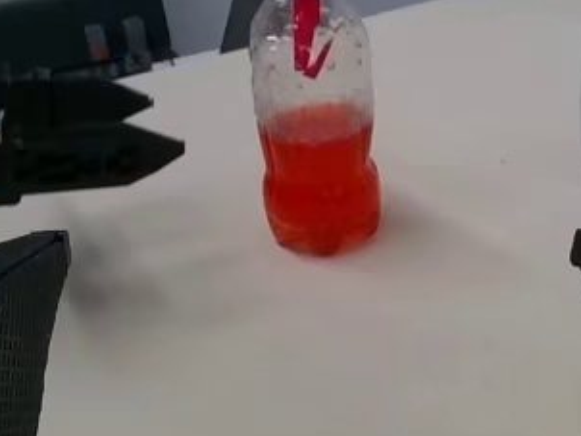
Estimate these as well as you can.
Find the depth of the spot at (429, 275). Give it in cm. 35.0
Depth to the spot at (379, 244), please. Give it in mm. 378
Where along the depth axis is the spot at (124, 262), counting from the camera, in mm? 386
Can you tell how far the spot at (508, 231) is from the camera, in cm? 37.5
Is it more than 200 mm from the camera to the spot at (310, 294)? yep
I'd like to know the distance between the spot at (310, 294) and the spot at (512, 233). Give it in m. 0.105
